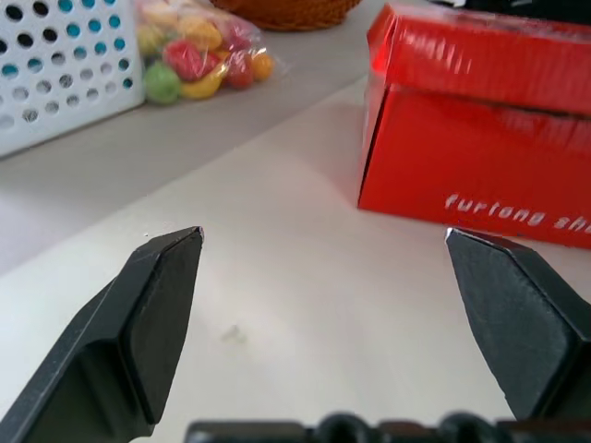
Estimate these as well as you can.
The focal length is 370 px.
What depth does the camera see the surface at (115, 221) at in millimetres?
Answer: 210
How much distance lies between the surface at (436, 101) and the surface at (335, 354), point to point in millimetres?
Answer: 126
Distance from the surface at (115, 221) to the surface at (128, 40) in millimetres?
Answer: 144
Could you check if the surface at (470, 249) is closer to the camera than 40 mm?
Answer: nope
